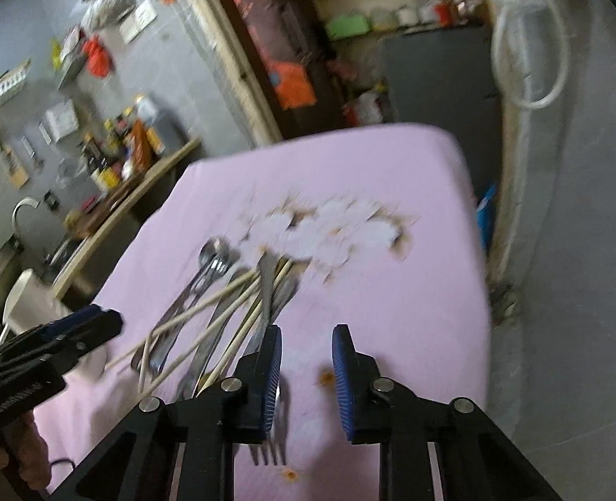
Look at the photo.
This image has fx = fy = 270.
**Find the depth of the steel fork at 273,445. (in centimeters)**
Roughly 12.4 centimetres.

**Find the depth of the flat steel knife at 266,284. (in centimeters)**
Roughly 22.2 centimetres.

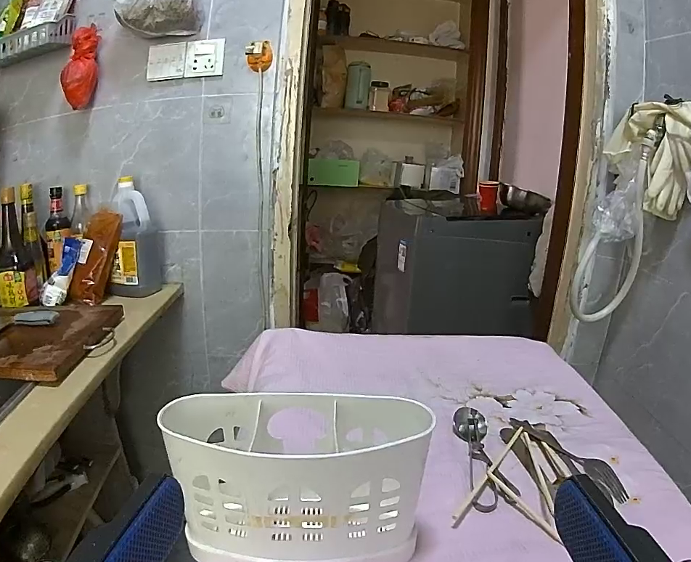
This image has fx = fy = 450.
**Find the depth of the white caddy at 297,483. (in centimeters)**
Roughly 25.6 centimetres.

**Find the depth of point 9,385. (in centimeters)**
Roughly 48.9 centimetres.

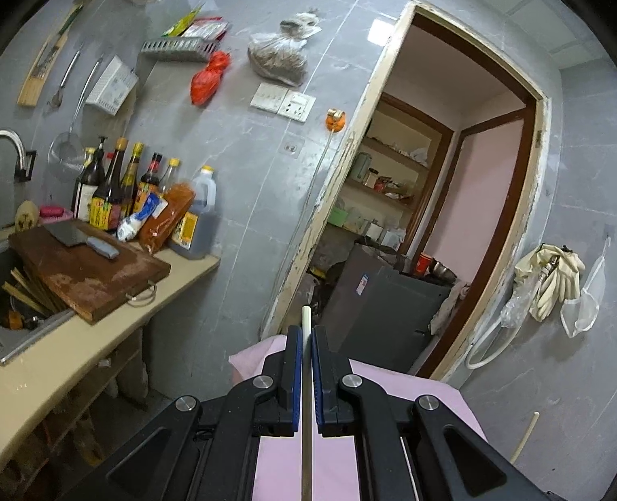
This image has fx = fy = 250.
**Find the depth of point 155,160. (in centimeters)**
Roughly 61.7 centimetres.

**Find the depth of point 392,73. (in centimeters)**
Roughly 163.2 centimetres.

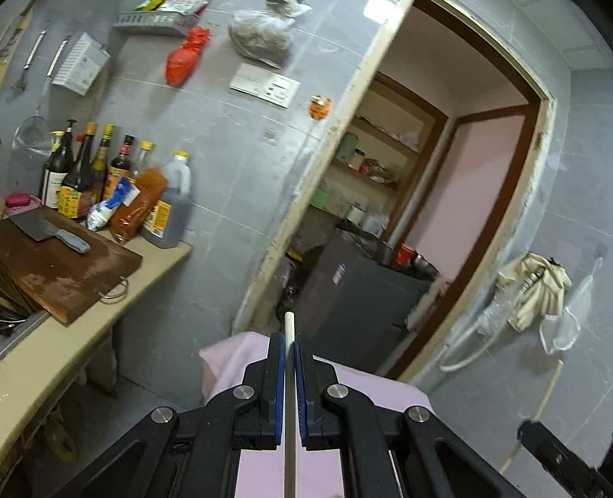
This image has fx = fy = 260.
**Find the depth of the dark wooden cutting board at 62,269. (in centimeters)**
Roughly 31.0 centimetres.

**Find the depth of the open doorway at 441,167. (in centimeters)**
Roughly 170.8 centimetres.

